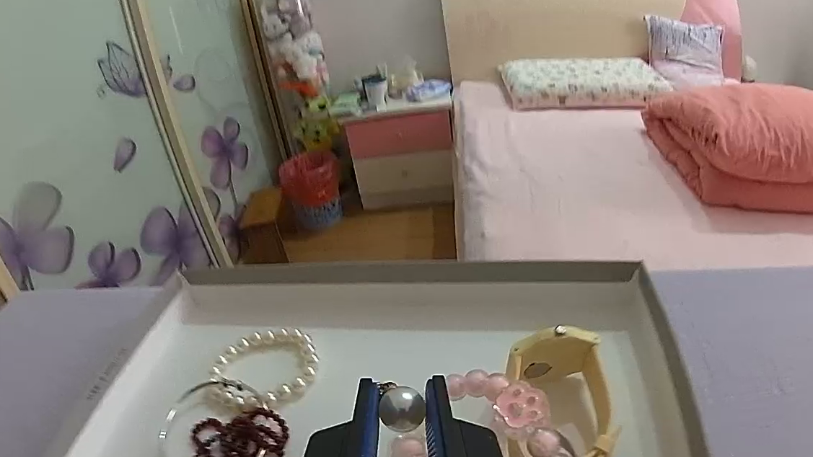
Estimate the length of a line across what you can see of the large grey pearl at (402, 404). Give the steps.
Physical size ≈ 1.4 cm
Edges: (398, 432), (406, 386)
Size in the image = sqrt((406 - 398)^2 + (432 - 386)^2) = 47 px
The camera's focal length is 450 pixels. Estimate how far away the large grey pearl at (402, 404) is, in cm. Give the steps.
Depth = focal length * physical size / size in the image = 450 * 1.4 / 47 = 13.4 cm
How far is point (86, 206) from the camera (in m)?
0.94
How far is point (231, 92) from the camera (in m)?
1.65
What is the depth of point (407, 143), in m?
1.76
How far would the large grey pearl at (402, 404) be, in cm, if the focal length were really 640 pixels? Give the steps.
Depth = focal length * physical size / size in the image = 640 * 1.4 / 47 = 19.1 cm
